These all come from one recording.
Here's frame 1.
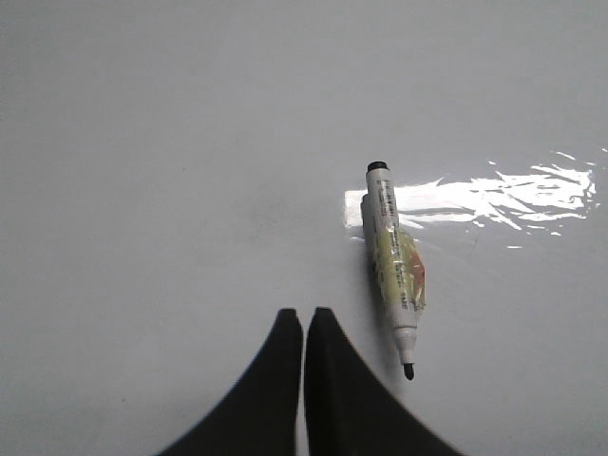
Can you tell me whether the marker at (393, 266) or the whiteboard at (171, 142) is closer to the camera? The marker
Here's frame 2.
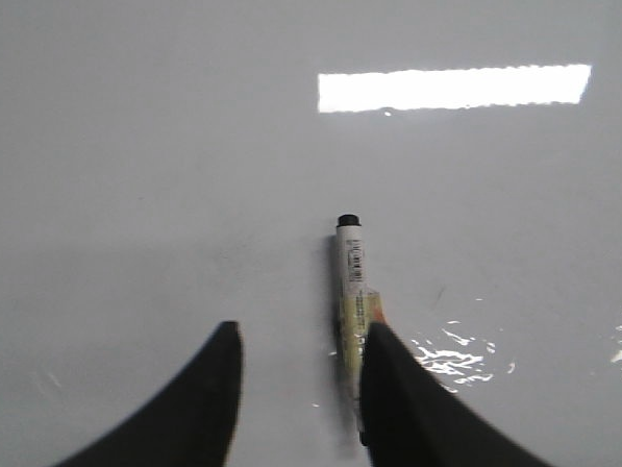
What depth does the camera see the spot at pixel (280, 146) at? 334 mm
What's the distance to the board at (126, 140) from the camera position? 330 mm
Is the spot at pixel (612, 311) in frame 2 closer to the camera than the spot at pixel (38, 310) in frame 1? No
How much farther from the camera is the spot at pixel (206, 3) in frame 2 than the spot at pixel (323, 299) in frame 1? 58 mm
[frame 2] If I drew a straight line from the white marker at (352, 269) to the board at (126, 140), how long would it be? 167 mm
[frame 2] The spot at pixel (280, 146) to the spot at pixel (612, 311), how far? 237 mm
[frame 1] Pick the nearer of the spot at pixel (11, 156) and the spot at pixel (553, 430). The spot at pixel (553, 430)
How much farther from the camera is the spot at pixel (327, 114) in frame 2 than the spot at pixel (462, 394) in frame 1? 79 mm
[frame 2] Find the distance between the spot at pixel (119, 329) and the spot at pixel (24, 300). 60 mm
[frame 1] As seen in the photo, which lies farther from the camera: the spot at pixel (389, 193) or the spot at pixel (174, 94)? The spot at pixel (174, 94)
